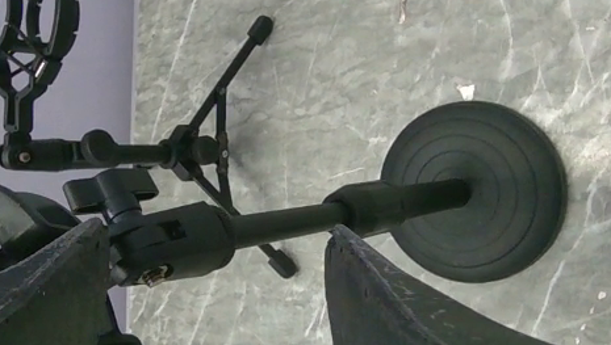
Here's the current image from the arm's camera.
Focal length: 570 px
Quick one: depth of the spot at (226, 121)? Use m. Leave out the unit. 0.447
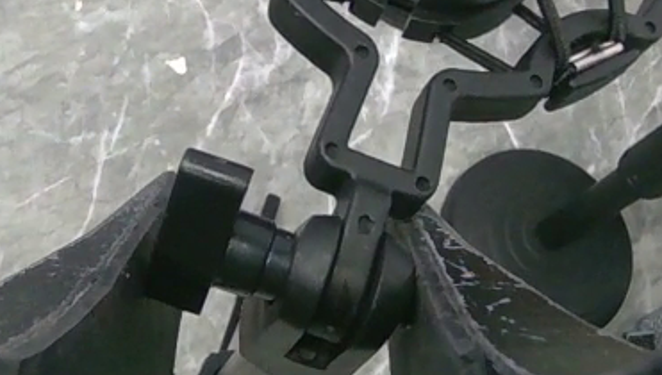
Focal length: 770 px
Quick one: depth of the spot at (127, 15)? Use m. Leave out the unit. 0.433
